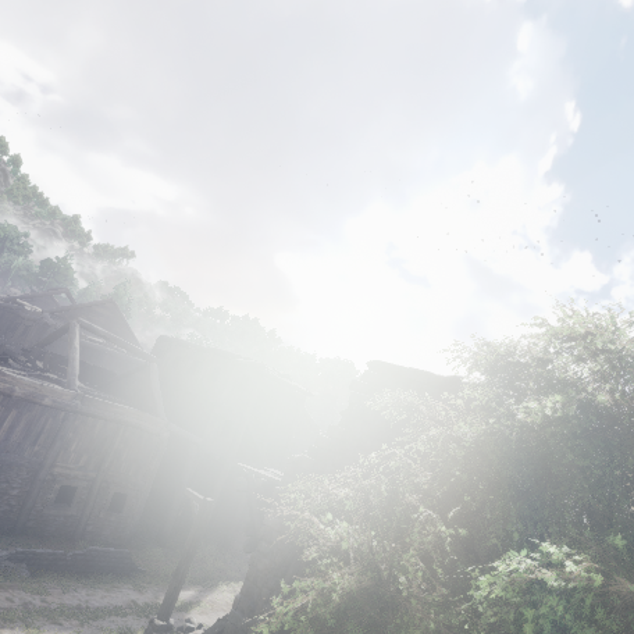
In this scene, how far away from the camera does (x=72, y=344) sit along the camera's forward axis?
2345 centimetres

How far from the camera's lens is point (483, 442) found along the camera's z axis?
6.10 m

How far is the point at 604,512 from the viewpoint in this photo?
5.85m

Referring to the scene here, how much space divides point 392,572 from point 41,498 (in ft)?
65.7

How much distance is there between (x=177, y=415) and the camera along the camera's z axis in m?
28.2

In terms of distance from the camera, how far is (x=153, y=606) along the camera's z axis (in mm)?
17284

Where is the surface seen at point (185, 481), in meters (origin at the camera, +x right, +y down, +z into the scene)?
(-6.87, 8.89, 24.71)

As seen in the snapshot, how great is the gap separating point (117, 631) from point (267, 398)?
59.3 ft

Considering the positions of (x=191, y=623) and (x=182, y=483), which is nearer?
(x=191, y=623)

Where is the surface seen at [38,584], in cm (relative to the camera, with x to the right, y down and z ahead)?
(-914, 894, 1584)

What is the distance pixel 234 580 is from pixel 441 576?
20304 mm

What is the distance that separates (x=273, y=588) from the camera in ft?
45.8

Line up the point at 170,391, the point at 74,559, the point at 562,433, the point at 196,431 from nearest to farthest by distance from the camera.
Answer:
1. the point at 562,433
2. the point at 74,559
3. the point at 196,431
4. the point at 170,391

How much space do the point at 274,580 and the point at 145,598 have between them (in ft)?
22.4

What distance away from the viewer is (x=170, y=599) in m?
14.0

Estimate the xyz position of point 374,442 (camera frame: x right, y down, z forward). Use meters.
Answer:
(1.87, 3.97, 13.79)

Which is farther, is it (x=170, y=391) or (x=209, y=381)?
(x=170, y=391)

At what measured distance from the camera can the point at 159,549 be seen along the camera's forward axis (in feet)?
74.0

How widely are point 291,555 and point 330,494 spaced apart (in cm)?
766

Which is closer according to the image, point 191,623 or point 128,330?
point 191,623

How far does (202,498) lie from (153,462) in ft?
31.5

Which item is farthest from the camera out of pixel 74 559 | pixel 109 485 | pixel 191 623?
pixel 109 485

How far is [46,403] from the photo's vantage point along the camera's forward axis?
785 inches
